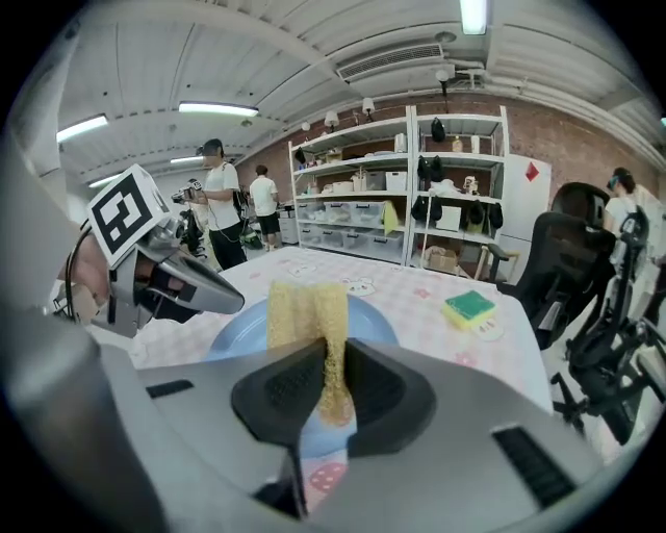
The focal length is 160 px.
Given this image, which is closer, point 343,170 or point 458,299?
point 458,299

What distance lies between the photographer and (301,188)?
3.095m

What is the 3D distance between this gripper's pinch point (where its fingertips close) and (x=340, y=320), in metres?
0.018

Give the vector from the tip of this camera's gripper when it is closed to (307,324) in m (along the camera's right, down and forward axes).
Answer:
(-0.016, -0.007, 0.005)

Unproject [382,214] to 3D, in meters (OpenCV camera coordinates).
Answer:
(0.551, -0.583, 1.861)

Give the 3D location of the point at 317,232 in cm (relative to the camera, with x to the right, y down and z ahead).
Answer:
(-33.2, -48.8, 256.7)

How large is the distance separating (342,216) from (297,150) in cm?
142.8

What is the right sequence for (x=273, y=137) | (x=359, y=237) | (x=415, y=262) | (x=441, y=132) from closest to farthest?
1. (x=441, y=132)
2. (x=415, y=262)
3. (x=359, y=237)
4. (x=273, y=137)

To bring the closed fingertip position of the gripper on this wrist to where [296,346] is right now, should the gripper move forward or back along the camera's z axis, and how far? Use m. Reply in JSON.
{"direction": "back", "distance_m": 0.023}

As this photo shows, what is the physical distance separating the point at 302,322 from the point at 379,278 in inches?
11.97

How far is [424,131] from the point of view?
4.871ft

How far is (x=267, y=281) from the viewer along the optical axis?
15.49 inches

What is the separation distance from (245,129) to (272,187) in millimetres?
2198

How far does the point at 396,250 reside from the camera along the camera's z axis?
1901 millimetres

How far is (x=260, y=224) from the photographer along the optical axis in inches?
109.44

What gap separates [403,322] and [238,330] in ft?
0.908

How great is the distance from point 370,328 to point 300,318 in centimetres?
15.5

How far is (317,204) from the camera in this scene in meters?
2.428

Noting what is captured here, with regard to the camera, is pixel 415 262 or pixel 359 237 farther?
pixel 359 237

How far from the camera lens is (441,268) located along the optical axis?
5.227 ft

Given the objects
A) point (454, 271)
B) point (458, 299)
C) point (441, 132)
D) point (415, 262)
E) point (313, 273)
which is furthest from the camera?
point (415, 262)

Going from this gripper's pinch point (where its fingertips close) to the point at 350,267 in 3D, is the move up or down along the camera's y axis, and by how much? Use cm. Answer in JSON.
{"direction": "up", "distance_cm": 3.8}

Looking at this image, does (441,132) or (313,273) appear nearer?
(313,273)

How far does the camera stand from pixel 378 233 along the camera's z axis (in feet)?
6.609

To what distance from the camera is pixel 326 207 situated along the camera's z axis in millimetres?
2218

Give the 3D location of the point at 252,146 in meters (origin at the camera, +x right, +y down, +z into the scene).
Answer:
(-2.574, -3.486, 3.748)

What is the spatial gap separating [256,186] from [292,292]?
2930 mm
